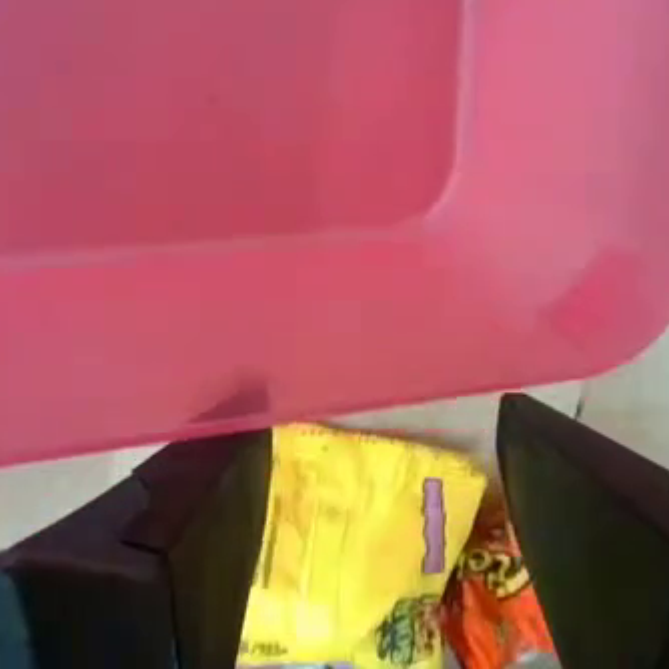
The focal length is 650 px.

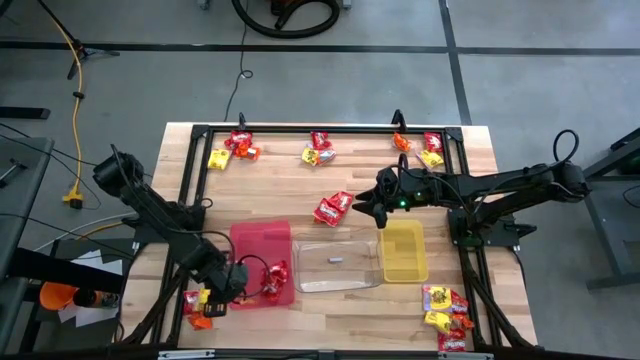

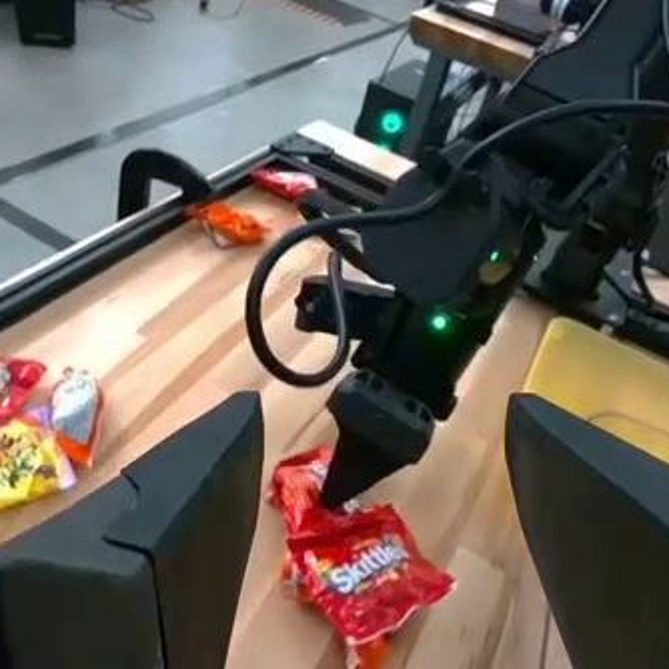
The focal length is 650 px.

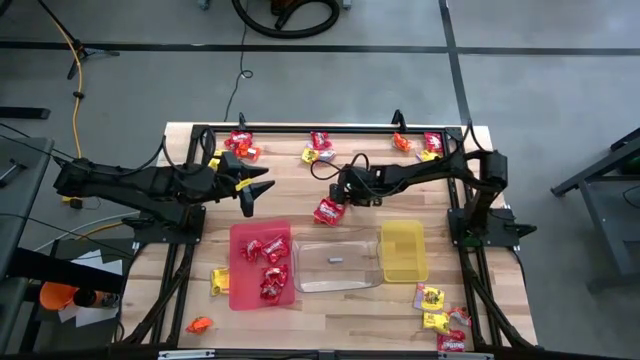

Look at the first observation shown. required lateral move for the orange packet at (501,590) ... right
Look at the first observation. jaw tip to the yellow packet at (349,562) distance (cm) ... 7
